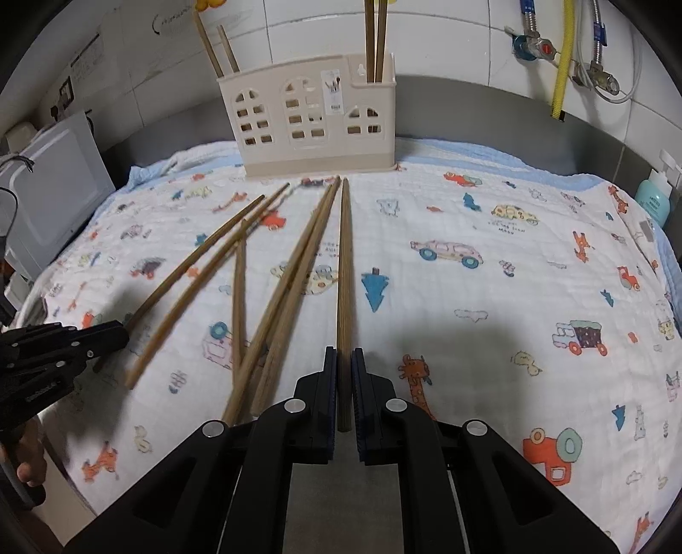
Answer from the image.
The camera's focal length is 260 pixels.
### So how far away from us is the surface at (292, 72) in this picture, in mm? Reply in plain English.
Looks like 191 mm.

### In this picture, how far from the camera is the surface at (187, 103), in mm? Reply in plain English.
About 335 mm from the camera.

### Say which is nearer to the lens: the surface at (330, 291) or the surface at (215, 369). Reply in plain English.
I'd say the surface at (215, 369).

### Which of these is closer to the viewer: the surface at (295, 206) or the surface at (384, 363)? Reply in plain English.
The closer one is the surface at (384, 363).

### From the camera, how far is the surface at (346, 128), in mm? Reply in plain English.
About 244 mm from the camera.

